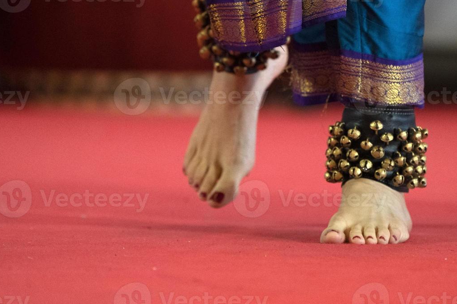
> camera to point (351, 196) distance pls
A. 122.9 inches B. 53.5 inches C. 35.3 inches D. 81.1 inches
B
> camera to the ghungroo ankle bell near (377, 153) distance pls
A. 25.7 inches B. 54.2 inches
B
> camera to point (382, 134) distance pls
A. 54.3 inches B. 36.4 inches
A
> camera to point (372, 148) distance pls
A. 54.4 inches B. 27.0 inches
A
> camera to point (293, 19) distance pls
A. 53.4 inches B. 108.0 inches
A
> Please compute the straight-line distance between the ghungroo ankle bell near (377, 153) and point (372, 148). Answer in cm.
0.9 centimeters.
